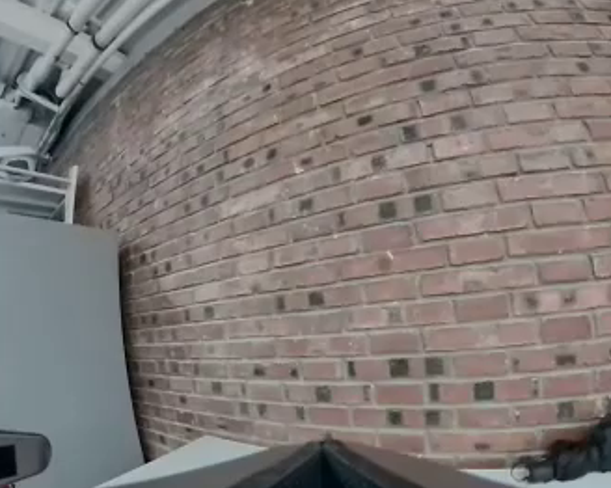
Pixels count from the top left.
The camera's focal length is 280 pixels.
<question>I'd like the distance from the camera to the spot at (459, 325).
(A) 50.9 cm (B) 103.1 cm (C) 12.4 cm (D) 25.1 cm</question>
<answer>(A)</answer>
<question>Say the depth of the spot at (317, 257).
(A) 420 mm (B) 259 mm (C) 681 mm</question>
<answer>(C)</answer>
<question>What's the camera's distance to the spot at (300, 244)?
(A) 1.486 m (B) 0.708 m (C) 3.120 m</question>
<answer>(B)</answer>
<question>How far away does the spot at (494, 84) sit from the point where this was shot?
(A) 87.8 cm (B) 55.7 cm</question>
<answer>(B)</answer>
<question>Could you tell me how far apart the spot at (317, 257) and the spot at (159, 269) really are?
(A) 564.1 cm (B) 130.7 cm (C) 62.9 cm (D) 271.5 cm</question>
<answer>(C)</answer>
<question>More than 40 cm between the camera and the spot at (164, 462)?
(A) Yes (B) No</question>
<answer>(A)</answer>
